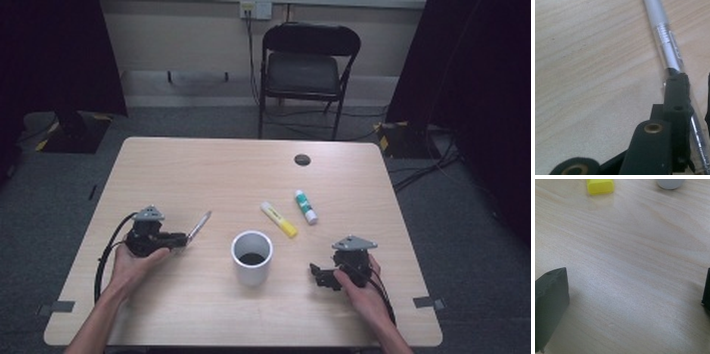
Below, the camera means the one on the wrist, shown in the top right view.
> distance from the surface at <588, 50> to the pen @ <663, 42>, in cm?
4.5 centimetres
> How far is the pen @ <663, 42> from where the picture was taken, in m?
0.139 metres
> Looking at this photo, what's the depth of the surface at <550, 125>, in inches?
4.7 inches
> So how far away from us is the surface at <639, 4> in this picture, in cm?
16.0 centimetres
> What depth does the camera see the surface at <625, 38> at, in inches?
5.8 inches
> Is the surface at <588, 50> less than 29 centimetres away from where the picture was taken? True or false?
True
